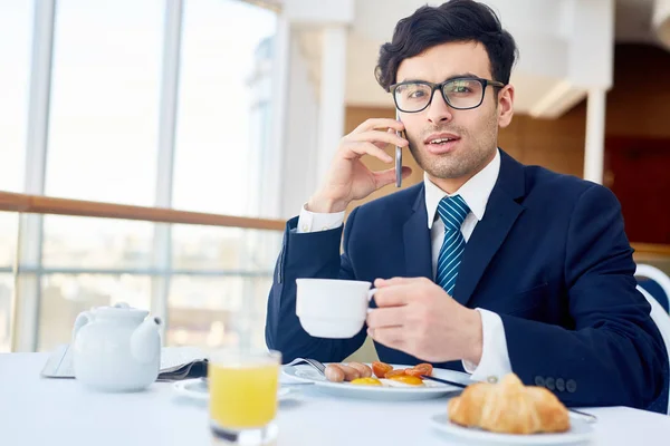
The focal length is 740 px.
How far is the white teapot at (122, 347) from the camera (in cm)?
91.1
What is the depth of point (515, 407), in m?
0.70
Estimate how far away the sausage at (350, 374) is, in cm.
97.4
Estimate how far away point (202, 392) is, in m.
0.87
